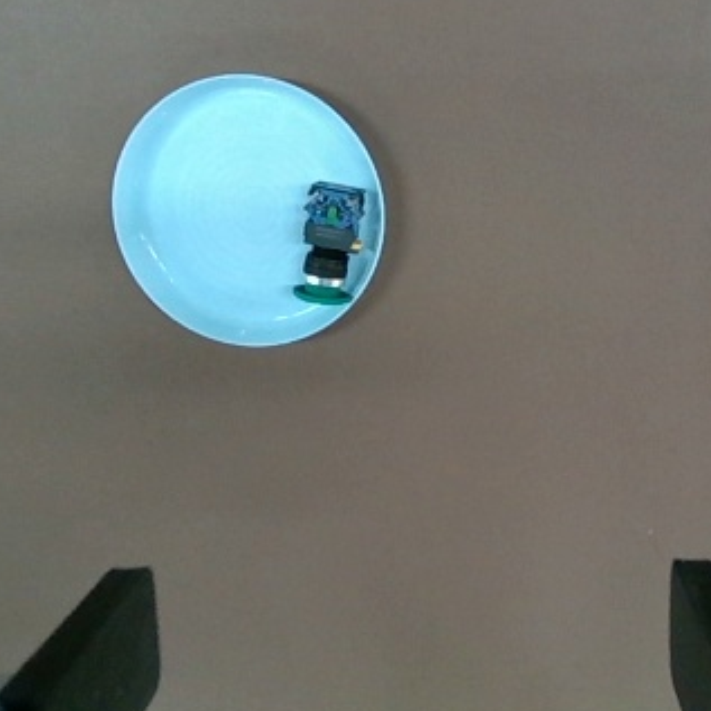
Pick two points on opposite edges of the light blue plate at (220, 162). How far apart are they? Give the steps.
Real size ≈ 18.5 cm
Opposite edges: (155, 303), (343, 116)
Size in pixels = √((343 - 155)² + (303 - 116)²) = 265 px
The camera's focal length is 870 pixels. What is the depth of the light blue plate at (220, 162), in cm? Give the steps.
Depth = focal length × real size / size in pixels = 870 × 18.5 / 265 = 60.7 cm
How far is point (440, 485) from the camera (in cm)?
63.4
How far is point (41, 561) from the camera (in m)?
0.666
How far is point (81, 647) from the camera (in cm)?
12.3
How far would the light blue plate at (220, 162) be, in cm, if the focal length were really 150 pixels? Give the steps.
Depth = focal length × real size / size in pixels = 150 × 18.5 / 265 = 10.5 cm
